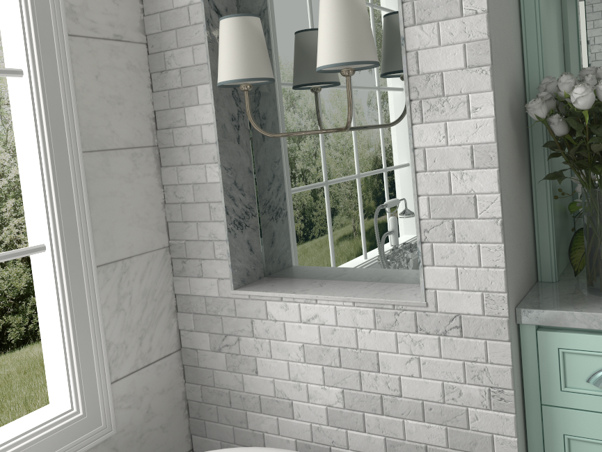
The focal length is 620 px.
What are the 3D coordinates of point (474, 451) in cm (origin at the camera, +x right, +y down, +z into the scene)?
(49, 63, 177)

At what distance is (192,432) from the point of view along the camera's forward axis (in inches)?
93.3

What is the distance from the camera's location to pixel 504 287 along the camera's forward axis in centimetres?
164

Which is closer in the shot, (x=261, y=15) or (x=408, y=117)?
(x=408, y=117)

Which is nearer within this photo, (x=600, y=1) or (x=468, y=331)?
(x=468, y=331)

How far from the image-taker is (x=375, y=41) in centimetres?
190

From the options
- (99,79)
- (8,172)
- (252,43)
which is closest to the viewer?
(252,43)

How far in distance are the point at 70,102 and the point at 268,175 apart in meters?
0.70

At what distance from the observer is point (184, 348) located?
2322 mm

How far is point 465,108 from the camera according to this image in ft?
5.27

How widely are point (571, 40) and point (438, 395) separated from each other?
1328 mm

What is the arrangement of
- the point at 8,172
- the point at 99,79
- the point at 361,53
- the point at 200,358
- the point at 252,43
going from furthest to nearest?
the point at 8,172 > the point at 200,358 > the point at 99,79 > the point at 252,43 > the point at 361,53

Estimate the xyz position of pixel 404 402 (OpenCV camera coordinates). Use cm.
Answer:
(31, 52, 186)

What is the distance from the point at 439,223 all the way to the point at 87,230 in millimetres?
1088

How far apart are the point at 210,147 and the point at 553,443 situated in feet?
4.52

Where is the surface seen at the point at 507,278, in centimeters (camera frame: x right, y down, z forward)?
(55, 14, 164)

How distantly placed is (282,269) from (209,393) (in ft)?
1.69

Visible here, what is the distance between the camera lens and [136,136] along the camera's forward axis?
214 centimetres

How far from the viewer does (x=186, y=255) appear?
224cm

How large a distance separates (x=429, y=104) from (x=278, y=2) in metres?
0.73

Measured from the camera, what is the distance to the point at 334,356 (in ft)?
6.46

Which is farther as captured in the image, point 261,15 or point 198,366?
point 198,366

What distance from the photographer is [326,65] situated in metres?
1.67
